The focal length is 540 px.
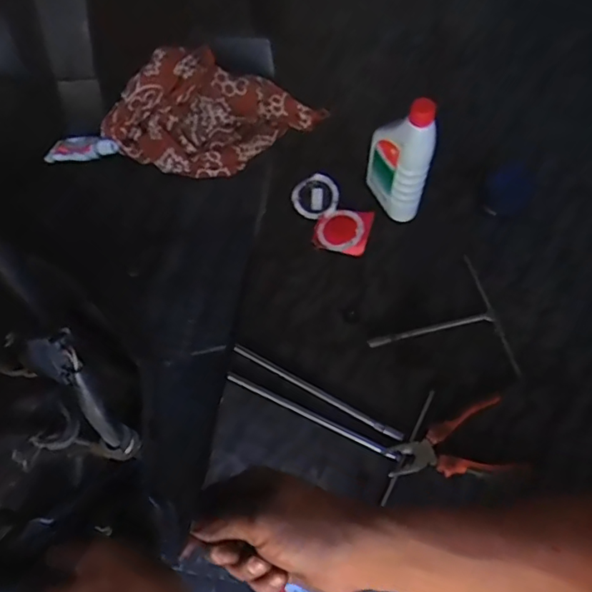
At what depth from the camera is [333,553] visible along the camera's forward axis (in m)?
0.346

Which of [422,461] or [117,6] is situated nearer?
[117,6]

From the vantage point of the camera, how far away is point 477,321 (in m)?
0.714

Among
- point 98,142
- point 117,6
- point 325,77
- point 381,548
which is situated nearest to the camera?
point 381,548

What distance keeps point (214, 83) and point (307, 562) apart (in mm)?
401

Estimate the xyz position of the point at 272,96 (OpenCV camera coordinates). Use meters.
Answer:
(-0.023, -0.194, 0.530)

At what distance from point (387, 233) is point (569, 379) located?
12.25 inches

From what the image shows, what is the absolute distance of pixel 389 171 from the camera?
2.391ft

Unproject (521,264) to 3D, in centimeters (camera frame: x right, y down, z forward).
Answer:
(32.1, -4.4, 77.4)

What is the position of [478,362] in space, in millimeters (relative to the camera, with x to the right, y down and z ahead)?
(235, 85, 699)

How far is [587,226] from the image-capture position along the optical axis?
77.7 cm

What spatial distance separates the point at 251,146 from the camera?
1.655 feet

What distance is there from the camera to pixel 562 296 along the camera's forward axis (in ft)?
2.414

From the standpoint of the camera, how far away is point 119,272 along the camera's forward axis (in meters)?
0.410

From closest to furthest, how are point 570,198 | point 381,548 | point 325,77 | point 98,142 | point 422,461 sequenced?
point 381,548 → point 98,142 → point 422,461 → point 570,198 → point 325,77

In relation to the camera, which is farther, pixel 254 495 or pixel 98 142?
pixel 98 142

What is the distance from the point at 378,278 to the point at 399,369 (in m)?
0.150

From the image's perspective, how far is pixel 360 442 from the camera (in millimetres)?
652

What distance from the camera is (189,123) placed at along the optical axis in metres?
0.489

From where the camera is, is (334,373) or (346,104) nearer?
(334,373)

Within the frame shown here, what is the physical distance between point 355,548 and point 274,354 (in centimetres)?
36.9

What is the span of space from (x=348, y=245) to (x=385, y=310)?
105 millimetres

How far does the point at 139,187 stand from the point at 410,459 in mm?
421
